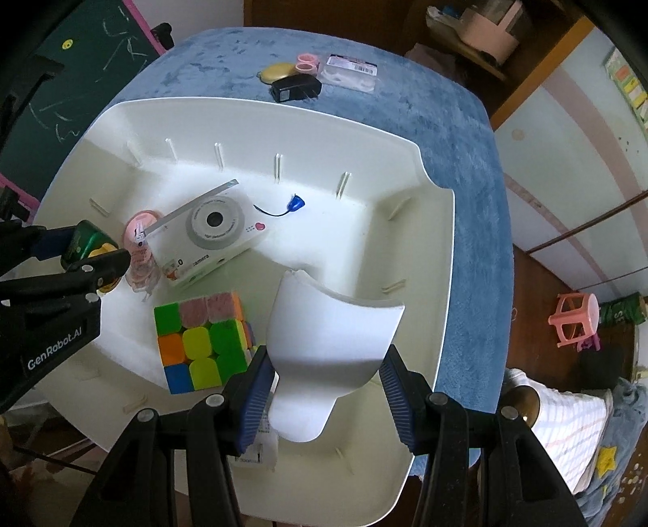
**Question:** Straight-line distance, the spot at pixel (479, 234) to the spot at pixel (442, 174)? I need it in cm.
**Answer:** Around 8 cm

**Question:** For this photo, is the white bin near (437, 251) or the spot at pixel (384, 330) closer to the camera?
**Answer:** The spot at pixel (384, 330)

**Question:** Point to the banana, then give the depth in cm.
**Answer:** No banana in view

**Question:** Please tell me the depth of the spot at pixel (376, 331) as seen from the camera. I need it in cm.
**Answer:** Around 10 cm

